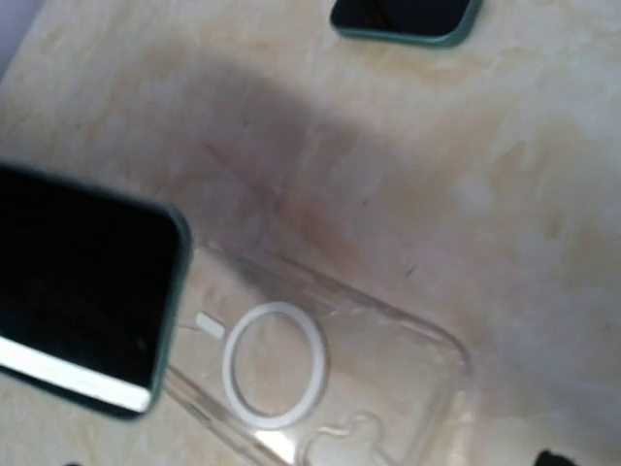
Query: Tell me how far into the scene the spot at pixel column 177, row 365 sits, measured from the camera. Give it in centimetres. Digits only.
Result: 24.2
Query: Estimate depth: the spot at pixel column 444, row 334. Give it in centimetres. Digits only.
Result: 17.4
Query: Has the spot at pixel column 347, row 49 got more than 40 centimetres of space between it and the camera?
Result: no
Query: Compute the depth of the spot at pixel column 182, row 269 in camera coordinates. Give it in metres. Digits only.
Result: 0.144
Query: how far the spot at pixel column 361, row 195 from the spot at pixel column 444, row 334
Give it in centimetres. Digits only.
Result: 6.9
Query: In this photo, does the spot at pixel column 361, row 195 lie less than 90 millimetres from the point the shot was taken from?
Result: no
